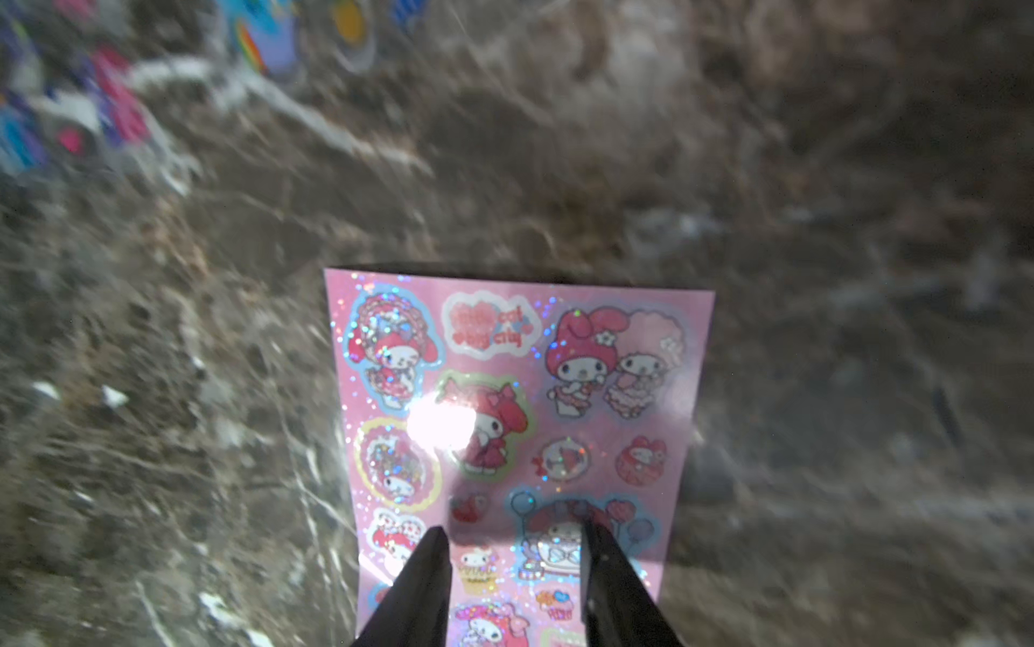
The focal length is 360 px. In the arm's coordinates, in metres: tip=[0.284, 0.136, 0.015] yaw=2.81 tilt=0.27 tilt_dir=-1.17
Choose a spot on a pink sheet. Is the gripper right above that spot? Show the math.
Pink sheet: pixel (518, 394)
Going straight down, the gripper lands at: (517, 524)
Error right in the image ≈ 0.000 m
Error up in the image ≈ 0.037 m
Image right, in the arm's axes = (cos(yaw), sin(yaw)) = (cos(2.81), sin(2.81)) = (-0.946, 0.326)
Image up, in the arm's axes = (-sin(yaw), cos(yaw)) = (-0.326, -0.946)
Move = error right × image right + error up × image up = 0.000 × (-0.946, 0.326) + 0.037 × (-0.326, -0.946) = (-0.012, -0.035) m
New position = tip + move = (0.284, 0.136) + (-0.012, -0.035) = (0.272, 0.101) m
Length of the move = √((-0.012)² + (-0.035)²) = 0.037 m
Lined up (within 0.02 m)? 0.037 ≥ 0.02, so no
